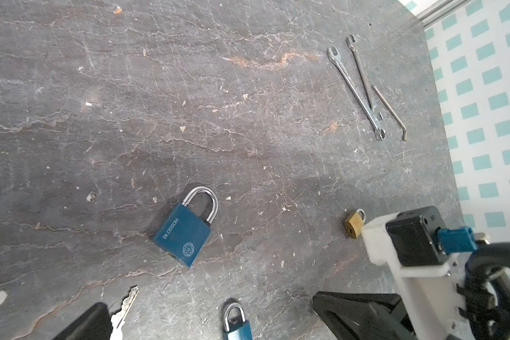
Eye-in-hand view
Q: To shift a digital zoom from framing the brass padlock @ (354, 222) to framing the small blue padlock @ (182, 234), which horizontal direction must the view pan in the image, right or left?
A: left
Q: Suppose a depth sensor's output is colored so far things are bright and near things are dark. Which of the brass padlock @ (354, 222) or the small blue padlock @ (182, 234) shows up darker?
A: the small blue padlock
